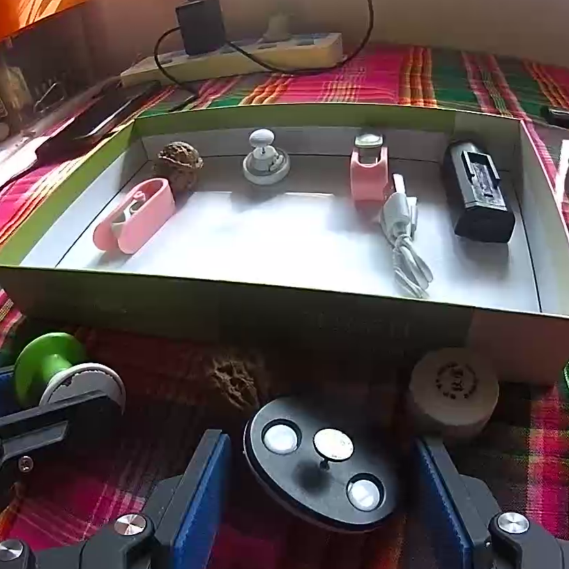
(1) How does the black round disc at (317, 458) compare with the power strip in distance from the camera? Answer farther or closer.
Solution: closer
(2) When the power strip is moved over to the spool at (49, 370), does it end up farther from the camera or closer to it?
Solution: closer
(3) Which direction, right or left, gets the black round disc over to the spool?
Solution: left
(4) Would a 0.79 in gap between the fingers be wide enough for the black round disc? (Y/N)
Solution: N.
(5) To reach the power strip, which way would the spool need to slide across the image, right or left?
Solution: right
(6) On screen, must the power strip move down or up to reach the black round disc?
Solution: down
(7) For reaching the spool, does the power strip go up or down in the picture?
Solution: down
